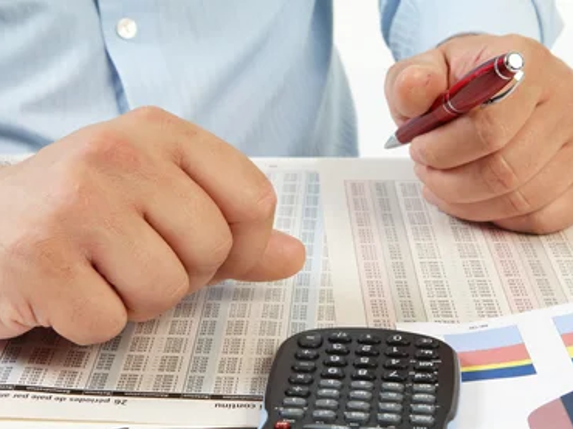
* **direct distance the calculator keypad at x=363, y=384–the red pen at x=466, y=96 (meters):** 0.178
